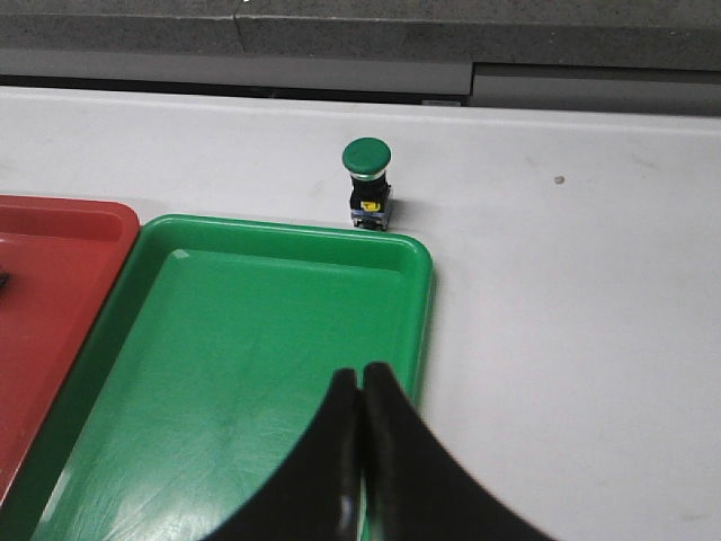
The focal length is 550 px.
Along the tool axis, the green tray @ (227, 327) sits beyond the tool tip by 0.292 meters.
Along the tool axis, the green button @ (366, 157) sits beyond the tool tip by 0.329 meters.
The off-center distance of the green tray @ (227, 327) from the gripper centerline is 0.108 meters to the left.
